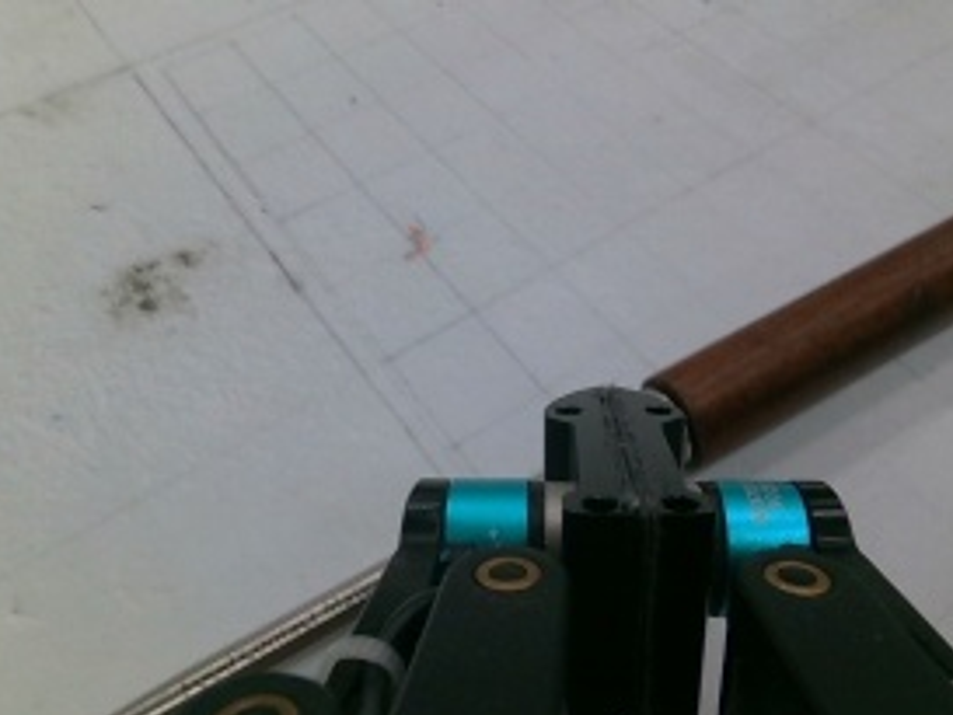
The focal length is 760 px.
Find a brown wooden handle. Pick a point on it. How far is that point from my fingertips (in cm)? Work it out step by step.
Where the fingertips would meet: pixel (598, 468), depth ≈ 11.4 cm
Brown wooden handle: pixel (783, 360), depth ≈ 13.3 cm
Forward = object depth − fingertip depth = 13.3 − 11.4 = 1.9 cm
Right of the fingertips ≈ 3.4 cm
Down from the fingertips ≈ -1.8 cm
Straight-line distance = √(forward² + right² + down²) = √(1.9² + 3.4² + (-1.8)²) = 4.3 cm
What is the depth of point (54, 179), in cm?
17.6
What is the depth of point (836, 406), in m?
0.141
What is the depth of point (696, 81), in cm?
19.3
